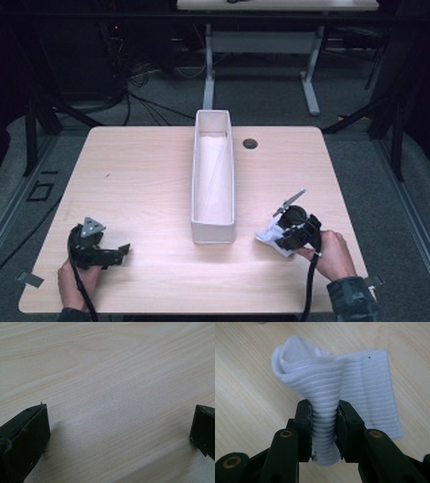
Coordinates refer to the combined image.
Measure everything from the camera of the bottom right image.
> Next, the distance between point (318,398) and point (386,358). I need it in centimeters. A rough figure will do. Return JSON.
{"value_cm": 8}
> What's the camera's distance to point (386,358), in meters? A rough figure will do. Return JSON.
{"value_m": 0.13}
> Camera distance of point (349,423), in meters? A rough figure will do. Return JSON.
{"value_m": 0.08}
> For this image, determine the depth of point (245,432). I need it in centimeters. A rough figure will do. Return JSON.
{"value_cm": 14}
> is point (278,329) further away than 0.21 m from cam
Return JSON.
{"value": false}
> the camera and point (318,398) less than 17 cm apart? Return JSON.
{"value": true}
